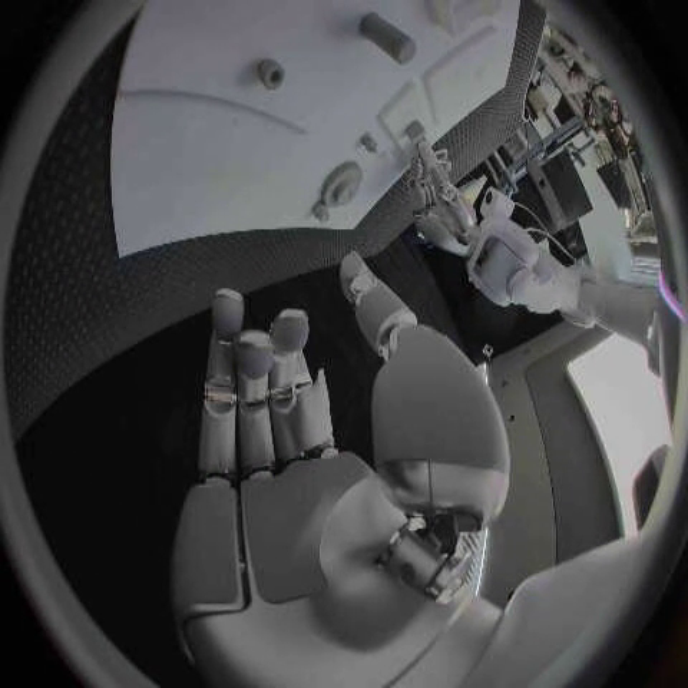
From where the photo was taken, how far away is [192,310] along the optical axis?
9.00 inches

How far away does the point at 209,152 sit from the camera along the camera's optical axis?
91 millimetres

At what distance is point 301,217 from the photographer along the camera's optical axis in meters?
0.238

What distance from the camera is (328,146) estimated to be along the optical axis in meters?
0.157

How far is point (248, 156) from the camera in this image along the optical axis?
4.55 inches

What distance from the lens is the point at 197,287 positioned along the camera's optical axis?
0.660ft

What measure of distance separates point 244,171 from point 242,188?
0.016 meters

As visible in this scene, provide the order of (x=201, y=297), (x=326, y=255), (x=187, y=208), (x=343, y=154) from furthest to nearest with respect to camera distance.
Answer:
(x=326, y=255), (x=201, y=297), (x=343, y=154), (x=187, y=208)

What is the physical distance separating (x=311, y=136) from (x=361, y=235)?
344 millimetres

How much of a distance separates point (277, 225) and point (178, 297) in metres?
0.145

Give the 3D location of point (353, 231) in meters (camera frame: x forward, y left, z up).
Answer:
(0.402, -0.032, 0.199)

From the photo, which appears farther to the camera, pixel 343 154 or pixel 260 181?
pixel 343 154

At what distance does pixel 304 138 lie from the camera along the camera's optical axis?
132 millimetres

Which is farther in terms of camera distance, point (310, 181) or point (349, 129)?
point (310, 181)

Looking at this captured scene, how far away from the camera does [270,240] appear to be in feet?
0.783

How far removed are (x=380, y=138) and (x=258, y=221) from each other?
0.549 feet

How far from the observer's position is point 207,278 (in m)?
0.204

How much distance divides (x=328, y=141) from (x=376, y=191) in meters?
0.175

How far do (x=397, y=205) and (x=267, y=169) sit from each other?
0.383 m

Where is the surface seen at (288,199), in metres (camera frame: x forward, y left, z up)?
(0.192, 0.057, 0.131)

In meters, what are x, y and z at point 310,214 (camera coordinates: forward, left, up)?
(0.245, 0.040, 0.144)

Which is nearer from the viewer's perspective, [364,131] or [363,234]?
[364,131]

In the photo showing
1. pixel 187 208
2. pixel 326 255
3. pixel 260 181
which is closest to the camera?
pixel 187 208
